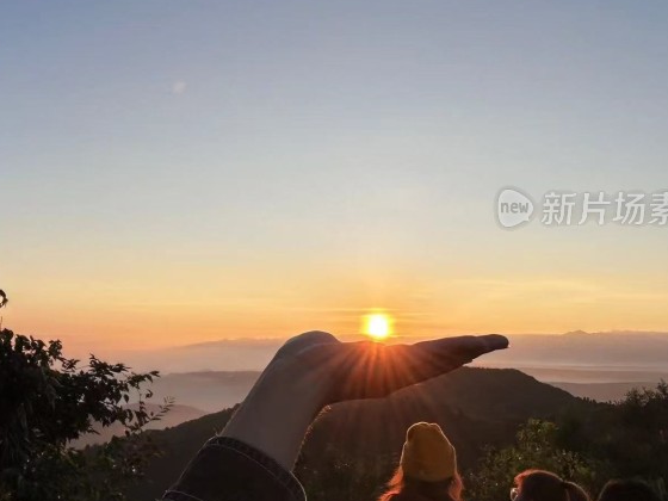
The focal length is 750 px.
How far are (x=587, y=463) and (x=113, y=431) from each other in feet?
90.3

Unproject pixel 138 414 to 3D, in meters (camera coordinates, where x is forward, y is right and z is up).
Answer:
(11.35, -2.98, -2.50)

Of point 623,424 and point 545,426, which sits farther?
point 623,424

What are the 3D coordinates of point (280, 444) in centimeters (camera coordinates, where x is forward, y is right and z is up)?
(90, -6, -23)

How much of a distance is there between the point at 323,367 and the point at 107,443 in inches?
419

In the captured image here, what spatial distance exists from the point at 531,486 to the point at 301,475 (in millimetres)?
20813

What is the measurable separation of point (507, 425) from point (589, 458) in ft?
94.7

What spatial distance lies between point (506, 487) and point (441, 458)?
1091 inches

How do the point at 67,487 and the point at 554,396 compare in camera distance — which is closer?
the point at 67,487

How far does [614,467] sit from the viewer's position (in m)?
37.0

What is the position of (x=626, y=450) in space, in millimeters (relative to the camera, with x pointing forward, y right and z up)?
(39523, 14785, -10084)

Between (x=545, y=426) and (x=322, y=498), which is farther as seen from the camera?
(x=545, y=426)

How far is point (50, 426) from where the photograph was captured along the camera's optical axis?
10.7 metres

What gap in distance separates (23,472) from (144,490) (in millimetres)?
57489

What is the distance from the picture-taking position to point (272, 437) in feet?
2.94

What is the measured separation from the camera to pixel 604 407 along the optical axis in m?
47.9

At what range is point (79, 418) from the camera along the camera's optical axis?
428 inches

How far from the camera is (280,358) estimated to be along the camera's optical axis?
92cm

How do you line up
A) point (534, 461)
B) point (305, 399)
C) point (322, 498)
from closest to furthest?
point (305, 399) < point (322, 498) < point (534, 461)

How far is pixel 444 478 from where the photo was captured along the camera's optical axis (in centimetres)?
558

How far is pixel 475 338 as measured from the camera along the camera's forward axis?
1.02 meters

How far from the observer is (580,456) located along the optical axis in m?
35.1

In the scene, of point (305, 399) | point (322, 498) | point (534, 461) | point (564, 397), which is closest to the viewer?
point (305, 399)
